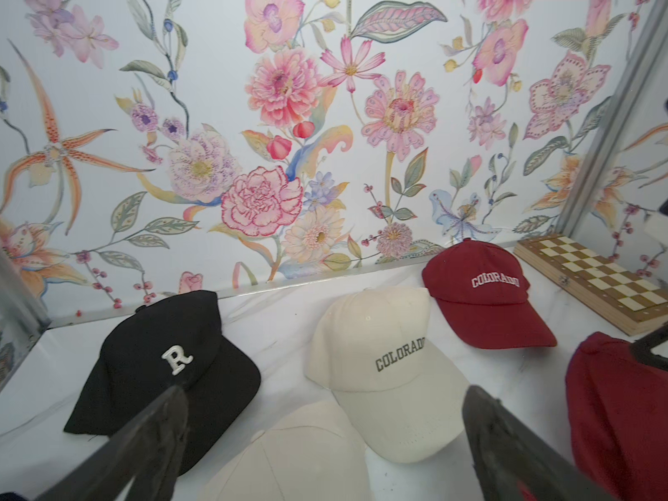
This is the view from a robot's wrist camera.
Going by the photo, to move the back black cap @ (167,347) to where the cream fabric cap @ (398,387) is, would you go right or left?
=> right
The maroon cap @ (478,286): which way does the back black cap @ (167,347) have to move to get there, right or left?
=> right
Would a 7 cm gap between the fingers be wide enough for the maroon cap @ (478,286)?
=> No
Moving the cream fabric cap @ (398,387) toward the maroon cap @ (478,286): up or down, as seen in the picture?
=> up
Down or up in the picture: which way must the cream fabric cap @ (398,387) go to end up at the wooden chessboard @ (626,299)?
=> up
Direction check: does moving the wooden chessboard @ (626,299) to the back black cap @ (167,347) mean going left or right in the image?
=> left
